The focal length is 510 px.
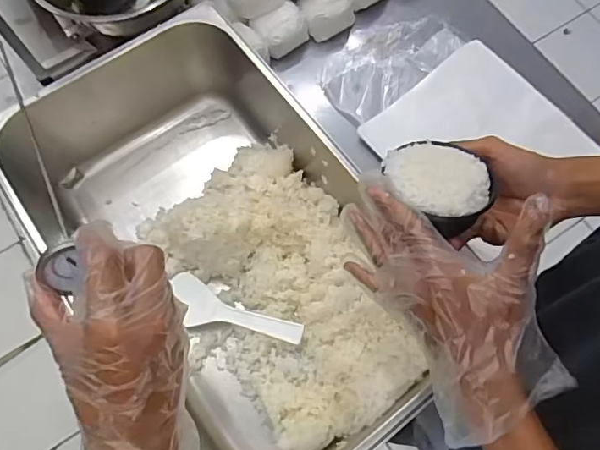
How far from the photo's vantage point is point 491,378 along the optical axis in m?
0.353

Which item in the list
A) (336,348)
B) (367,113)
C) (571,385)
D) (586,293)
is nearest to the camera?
(571,385)

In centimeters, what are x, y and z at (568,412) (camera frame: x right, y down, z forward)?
(19.7, 13.8, 36.5)

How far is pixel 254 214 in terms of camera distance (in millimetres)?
611

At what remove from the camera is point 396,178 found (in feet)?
1.335

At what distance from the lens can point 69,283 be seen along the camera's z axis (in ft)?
1.241

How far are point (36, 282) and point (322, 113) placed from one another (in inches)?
18.77

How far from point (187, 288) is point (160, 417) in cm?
28.9

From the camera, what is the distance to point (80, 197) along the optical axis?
70.1 cm

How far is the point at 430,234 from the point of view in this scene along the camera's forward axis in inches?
14.92

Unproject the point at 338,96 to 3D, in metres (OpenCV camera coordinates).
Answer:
(0.059, -0.193, 0.754)

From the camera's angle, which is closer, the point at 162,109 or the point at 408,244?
the point at 408,244

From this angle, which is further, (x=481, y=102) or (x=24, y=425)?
(x=24, y=425)

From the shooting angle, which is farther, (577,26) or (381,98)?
(577,26)

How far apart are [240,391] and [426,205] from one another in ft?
1.169

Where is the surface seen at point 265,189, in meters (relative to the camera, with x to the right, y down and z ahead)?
(-0.043, -0.046, 0.641)

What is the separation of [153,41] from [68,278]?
37.7cm

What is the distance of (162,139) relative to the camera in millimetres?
738

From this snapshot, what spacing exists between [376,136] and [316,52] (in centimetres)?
17.7

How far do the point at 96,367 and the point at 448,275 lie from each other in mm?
243

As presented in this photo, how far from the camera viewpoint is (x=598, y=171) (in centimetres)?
43.4

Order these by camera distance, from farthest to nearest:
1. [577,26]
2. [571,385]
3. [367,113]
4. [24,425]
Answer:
[577,26], [24,425], [367,113], [571,385]

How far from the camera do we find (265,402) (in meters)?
0.584
